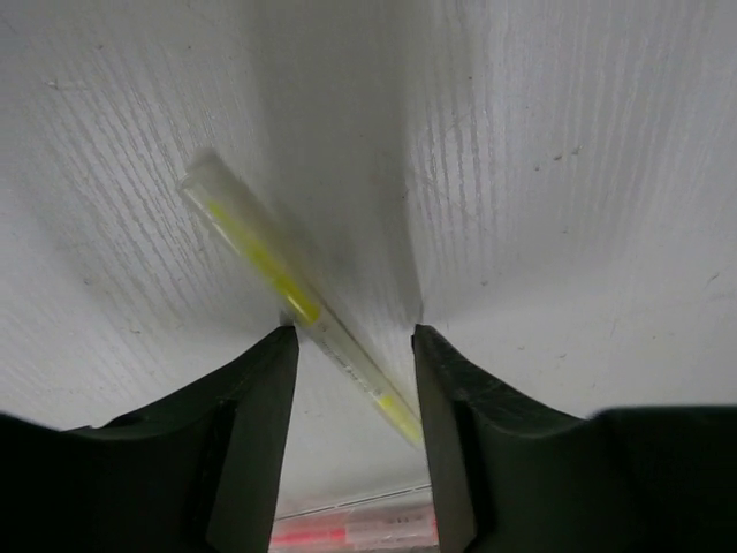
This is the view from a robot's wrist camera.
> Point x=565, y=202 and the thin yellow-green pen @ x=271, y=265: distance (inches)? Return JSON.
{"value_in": 3.3}
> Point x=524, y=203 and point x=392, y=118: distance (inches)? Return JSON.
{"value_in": 1.8}
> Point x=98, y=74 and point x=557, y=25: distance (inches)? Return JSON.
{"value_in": 3.8}
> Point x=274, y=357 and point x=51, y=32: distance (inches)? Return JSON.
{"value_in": 3.3}
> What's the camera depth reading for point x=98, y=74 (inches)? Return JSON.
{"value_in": 3.6}
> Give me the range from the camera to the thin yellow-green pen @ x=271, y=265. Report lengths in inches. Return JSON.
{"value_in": 5.0}
